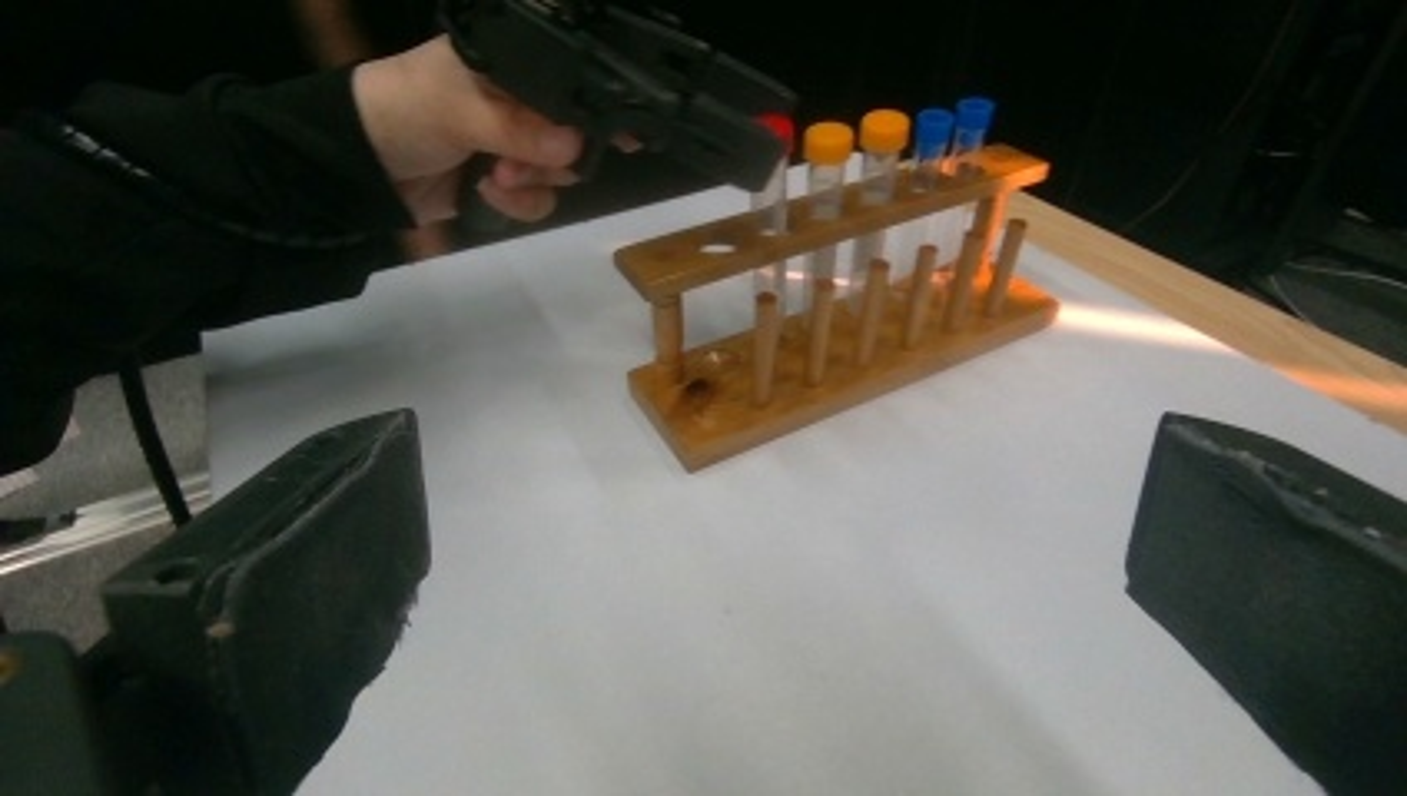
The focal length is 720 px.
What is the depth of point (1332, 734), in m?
0.064
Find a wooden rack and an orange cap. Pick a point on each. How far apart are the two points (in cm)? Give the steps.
Wooden rack: pixel (731, 393), depth ~ 35.1 cm
Orange cap: pixel (827, 140), depth ~ 31.3 cm
Offset in the image plane ~ 11.6 cm
Depth offset = 35.1 - 31.3 = 3.8 cm
Total distance = sqrt(offset in the image plane**2 + depth offset**2) = sqrt(11.6**2 + 3.8**2) = 12.2 cm
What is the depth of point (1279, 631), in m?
0.068
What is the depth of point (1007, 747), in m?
0.232
